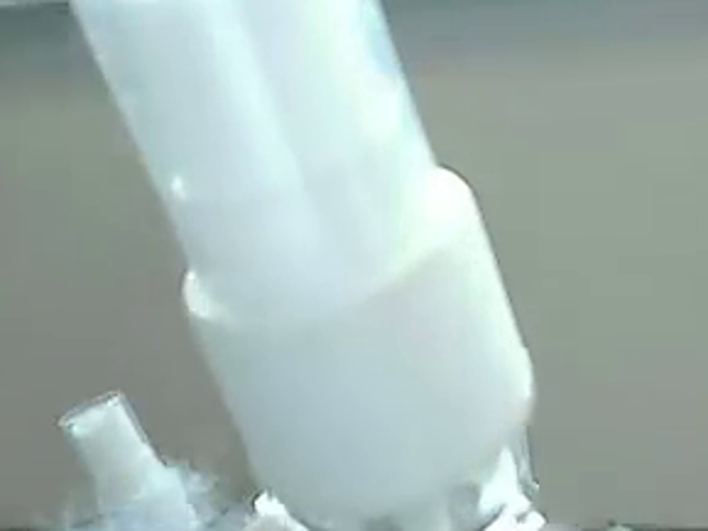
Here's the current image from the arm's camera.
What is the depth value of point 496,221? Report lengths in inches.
~17.6 in.
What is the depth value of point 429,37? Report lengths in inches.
~17.1 in.
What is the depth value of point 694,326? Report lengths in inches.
~17.5 in.
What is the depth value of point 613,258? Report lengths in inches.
~17.4 in.
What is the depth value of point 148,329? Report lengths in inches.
~19.1 in.
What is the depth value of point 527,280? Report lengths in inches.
~17.8 in.
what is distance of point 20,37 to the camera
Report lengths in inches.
~18.2 in.
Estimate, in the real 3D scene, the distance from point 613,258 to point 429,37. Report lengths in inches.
~4.4 in.
